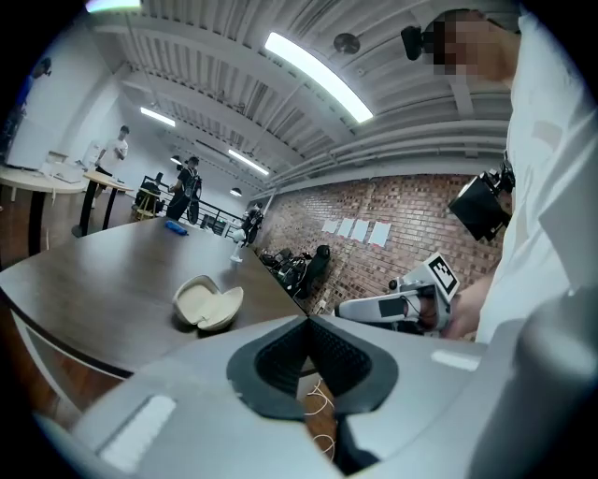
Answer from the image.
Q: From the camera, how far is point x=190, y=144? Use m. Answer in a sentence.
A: Point x=190, y=144 sits 3.87 m from the camera.
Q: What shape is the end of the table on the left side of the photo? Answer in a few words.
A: Rounded, with a curved edge
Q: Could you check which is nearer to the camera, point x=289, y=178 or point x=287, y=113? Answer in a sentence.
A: The nearer to the camera, of point x=289, y=178 and point x=287, y=113, is point x=287, y=113.
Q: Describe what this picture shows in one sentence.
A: A fisheye view from a gripper shows a dark wooden table with an open beige case and a blue item on it, in a large room with a brick wall, strip lights and several people.
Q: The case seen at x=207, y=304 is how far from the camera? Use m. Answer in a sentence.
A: The case seen at x=207, y=304 has a depth from the camera of 0.29 m.
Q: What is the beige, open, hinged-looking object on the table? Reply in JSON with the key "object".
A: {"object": "open clamshell case"}
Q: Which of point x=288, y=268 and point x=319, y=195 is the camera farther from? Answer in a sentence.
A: Of the two, point x=288, y=268 and point x=319, y=195, the farther is point x=319, y=195.
